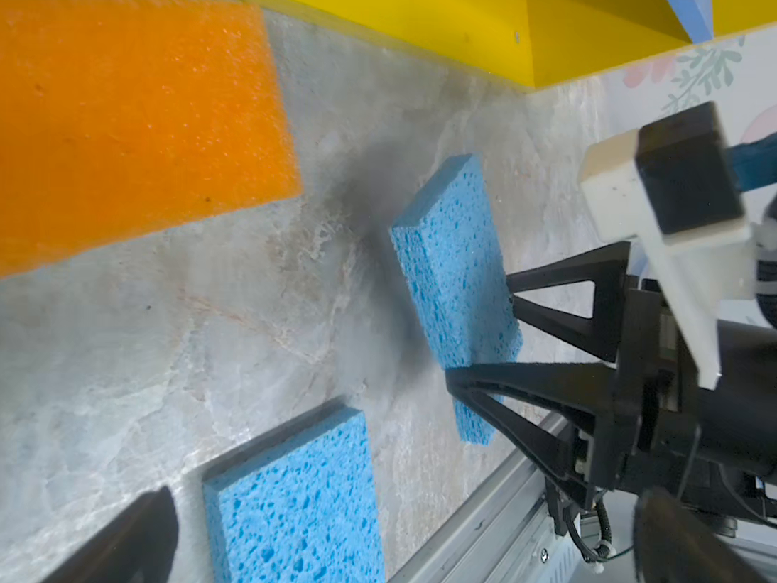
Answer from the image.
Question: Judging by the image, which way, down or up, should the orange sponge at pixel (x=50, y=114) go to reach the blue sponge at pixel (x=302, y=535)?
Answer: down

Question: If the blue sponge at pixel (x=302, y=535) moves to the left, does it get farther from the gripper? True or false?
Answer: true

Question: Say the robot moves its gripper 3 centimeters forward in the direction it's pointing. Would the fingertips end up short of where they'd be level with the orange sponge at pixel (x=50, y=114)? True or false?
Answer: true

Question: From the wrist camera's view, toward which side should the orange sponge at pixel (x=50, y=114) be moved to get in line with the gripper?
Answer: right

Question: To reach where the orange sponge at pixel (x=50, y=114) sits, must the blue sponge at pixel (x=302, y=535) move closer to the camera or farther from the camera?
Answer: closer

